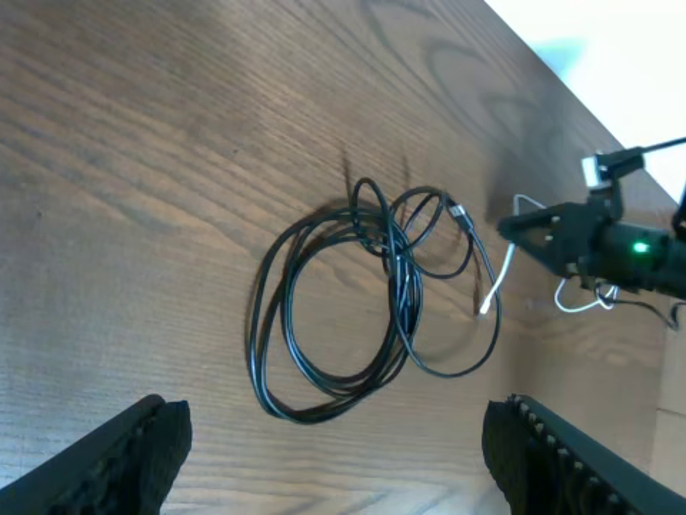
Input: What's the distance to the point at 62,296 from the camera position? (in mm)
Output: 270 mm
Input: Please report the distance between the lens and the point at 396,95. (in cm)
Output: 43.7 cm
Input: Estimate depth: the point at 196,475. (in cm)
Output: 32.5 cm
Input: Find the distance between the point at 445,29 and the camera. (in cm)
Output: 47.8 cm
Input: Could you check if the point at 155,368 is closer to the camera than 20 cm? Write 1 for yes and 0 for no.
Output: 0
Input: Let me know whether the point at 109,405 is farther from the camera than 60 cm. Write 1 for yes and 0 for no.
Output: 0
